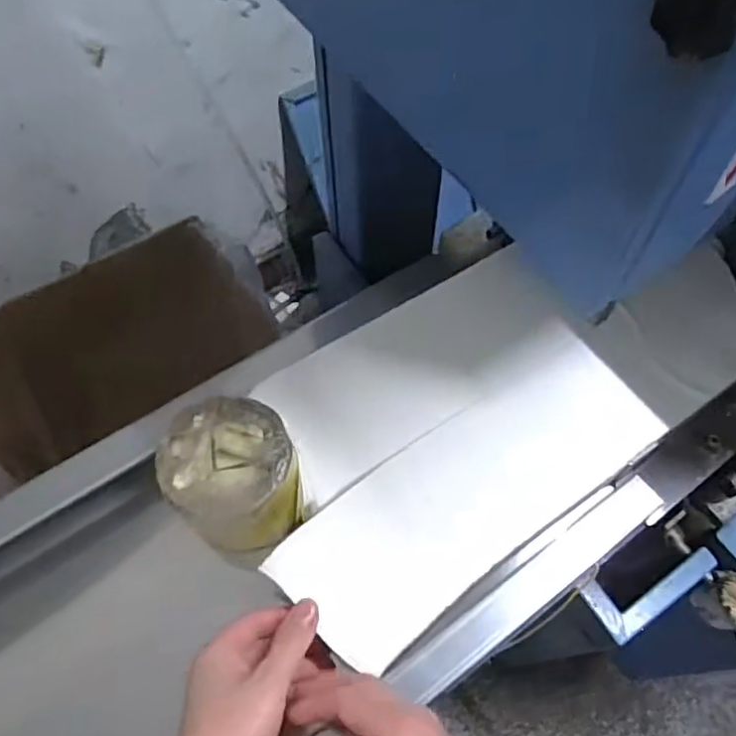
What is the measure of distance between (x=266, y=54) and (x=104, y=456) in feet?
3.023

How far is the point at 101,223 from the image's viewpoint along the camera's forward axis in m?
1.242

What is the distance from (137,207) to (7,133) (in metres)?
0.250

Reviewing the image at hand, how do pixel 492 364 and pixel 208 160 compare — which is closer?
pixel 492 364

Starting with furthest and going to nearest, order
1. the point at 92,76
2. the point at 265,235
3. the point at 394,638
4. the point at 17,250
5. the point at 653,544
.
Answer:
the point at 265,235, the point at 17,250, the point at 92,76, the point at 653,544, the point at 394,638

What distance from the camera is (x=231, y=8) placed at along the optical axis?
1.112 m

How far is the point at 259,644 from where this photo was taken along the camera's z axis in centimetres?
41.7

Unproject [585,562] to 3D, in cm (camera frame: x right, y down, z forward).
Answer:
(16.8, 15.0, 47.3)

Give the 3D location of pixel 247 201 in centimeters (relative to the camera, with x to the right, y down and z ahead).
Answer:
(-24.4, -34.4, 139.3)

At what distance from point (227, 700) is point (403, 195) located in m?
0.483

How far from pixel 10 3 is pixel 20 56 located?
0.219 ft

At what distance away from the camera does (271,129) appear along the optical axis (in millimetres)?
1312

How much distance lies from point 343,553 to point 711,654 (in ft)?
3.503

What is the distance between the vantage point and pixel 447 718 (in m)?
1.213

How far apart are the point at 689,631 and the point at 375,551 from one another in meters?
1.015

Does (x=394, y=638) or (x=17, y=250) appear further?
(x=17, y=250)

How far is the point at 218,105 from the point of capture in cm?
121.0

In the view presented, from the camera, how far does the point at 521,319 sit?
1.821 ft

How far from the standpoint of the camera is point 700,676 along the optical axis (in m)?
1.174

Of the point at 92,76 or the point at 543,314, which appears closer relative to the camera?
the point at 543,314

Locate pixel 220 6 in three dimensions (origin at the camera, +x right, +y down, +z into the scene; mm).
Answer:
(-232, -583, 1106)

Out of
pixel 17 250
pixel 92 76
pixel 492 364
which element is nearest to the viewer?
pixel 492 364

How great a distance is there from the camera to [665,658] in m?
1.196
